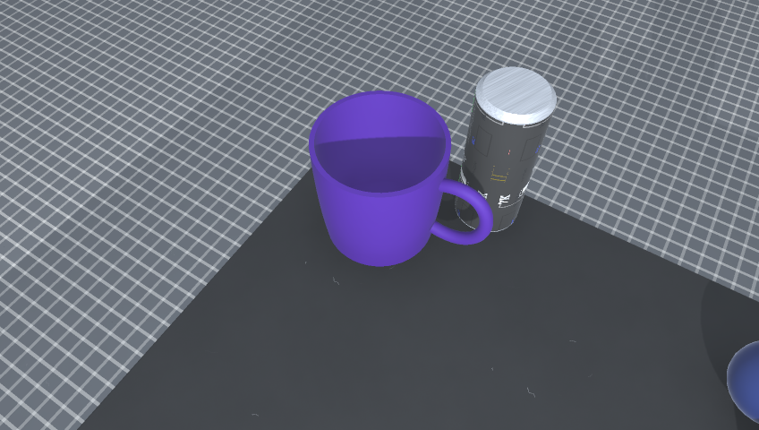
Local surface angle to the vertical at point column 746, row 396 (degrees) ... 8
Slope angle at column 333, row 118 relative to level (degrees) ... 90
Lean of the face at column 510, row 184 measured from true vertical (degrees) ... 0
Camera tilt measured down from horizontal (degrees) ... 55
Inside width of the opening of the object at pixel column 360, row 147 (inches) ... 3.6
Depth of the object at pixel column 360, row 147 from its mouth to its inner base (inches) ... 3.8
